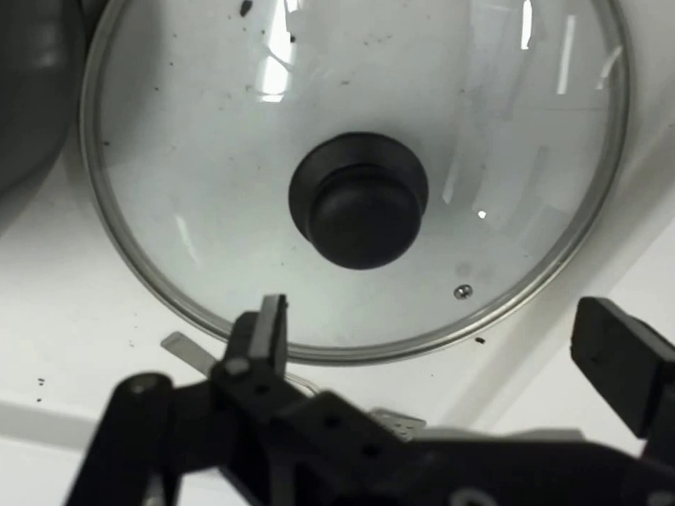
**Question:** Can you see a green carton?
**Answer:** no

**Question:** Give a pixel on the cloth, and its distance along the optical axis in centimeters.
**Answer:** no cloth visible

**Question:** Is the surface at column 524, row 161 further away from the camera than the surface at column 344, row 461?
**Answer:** yes

